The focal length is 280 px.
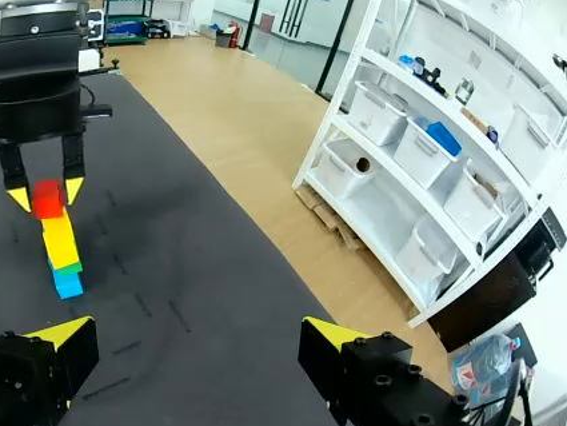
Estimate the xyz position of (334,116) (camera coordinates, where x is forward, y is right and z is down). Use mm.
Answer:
(1421, 286, -498)

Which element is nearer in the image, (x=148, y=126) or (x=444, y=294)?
(x=148, y=126)

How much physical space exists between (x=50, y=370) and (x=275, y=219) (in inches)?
58.28

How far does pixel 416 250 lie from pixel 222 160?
123.6cm

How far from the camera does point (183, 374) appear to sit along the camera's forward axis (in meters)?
0.258

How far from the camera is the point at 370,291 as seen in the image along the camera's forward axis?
4.724 feet

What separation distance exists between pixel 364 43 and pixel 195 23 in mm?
3119

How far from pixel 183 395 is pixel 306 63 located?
3.549m

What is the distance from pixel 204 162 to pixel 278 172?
474 mm

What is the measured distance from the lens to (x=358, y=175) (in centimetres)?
143.5

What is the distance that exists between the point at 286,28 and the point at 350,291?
3.095 metres

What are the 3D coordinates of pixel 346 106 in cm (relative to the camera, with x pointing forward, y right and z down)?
(311.7, 79.1, -123.2)

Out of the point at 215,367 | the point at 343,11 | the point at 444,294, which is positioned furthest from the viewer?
the point at 343,11

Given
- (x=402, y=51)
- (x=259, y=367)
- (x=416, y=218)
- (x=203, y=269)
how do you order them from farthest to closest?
(x=416, y=218)
(x=402, y=51)
(x=203, y=269)
(x=259, y=367)

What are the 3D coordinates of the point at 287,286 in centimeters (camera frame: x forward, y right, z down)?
(39.4, 0.8, 10.4)

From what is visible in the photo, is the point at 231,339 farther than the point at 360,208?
No

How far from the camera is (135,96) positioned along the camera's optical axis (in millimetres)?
605

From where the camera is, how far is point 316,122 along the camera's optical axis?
259.6cm

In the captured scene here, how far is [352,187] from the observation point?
1544mm

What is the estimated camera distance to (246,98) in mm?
2417

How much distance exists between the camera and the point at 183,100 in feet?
6.682

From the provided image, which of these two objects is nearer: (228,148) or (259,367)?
(259,367)

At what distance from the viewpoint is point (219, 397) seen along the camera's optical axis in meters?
0.257
